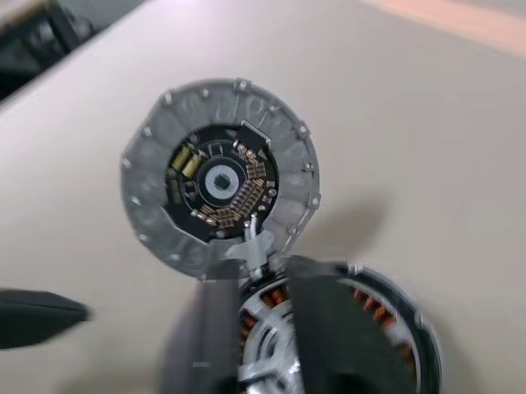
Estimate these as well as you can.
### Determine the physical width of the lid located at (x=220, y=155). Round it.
about 8 centimetres

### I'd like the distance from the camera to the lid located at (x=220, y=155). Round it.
about 15 centimetres

